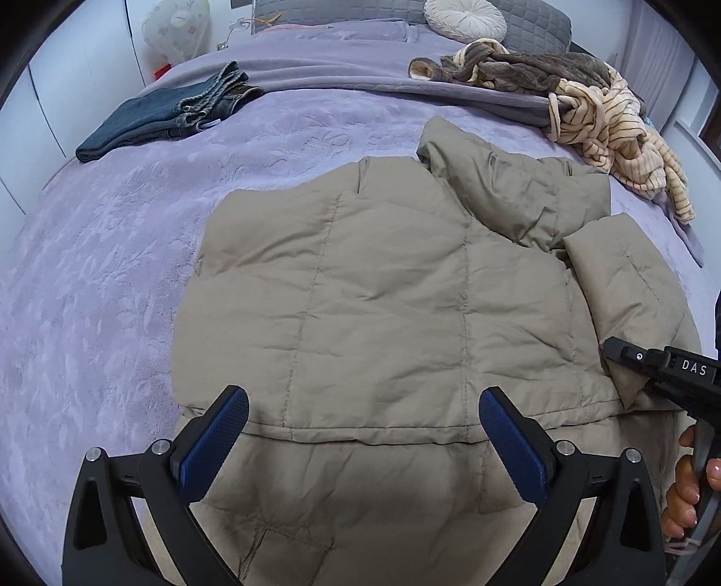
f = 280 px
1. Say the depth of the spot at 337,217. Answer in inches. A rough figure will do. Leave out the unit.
7
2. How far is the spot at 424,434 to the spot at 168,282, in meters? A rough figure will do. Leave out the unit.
0.22
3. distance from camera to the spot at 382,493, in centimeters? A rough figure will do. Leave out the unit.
13
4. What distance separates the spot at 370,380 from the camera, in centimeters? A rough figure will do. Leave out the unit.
14
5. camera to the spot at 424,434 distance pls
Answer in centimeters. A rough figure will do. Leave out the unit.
14
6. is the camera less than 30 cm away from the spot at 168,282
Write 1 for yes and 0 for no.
1
